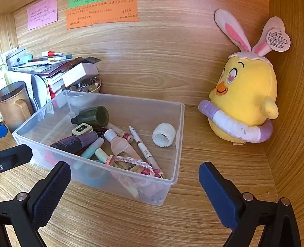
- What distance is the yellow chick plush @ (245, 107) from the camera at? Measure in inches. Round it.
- That's 9 in.
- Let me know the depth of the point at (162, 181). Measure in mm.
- It's roughly 148 mm from the lens.
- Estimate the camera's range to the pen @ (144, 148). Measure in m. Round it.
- The camera is 0.26 m from the pen @ (144, 148).
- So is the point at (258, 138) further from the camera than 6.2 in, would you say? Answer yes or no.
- yes
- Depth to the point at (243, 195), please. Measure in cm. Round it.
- That's 7 cm.
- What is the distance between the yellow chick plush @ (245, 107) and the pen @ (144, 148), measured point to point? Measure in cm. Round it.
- About 18 cm apart.
